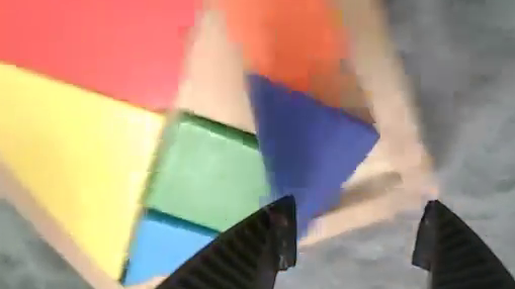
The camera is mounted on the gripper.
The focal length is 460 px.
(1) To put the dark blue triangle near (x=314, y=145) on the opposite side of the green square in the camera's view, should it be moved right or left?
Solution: Left.
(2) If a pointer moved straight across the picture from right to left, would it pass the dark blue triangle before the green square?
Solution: Yes.
